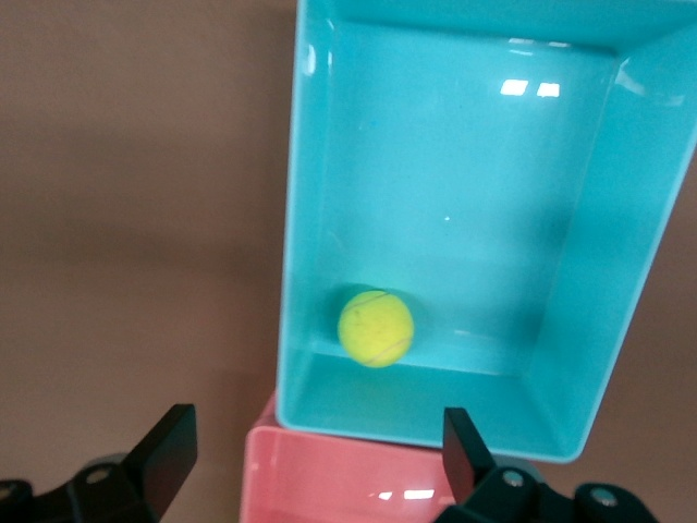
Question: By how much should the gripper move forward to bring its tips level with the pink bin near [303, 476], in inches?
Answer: 11.1 in.

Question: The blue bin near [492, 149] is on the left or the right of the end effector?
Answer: Right.

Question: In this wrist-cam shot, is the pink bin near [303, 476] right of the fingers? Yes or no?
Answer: No.

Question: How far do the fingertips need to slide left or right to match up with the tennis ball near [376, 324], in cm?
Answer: Right 3.3 cm.

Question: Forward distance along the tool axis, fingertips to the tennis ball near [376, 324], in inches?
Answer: 6.8 in.

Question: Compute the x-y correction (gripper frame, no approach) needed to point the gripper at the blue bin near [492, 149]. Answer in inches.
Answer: Right 5.0 in, up 5.1 in.

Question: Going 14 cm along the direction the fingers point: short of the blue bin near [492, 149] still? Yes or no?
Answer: Yes.

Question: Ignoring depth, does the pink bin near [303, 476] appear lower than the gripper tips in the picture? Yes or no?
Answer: Yes.

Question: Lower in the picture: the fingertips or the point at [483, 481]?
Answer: The point at [483, 481].

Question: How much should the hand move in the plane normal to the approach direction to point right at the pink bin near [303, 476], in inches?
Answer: Left 1.6 in, down 8.4 in.

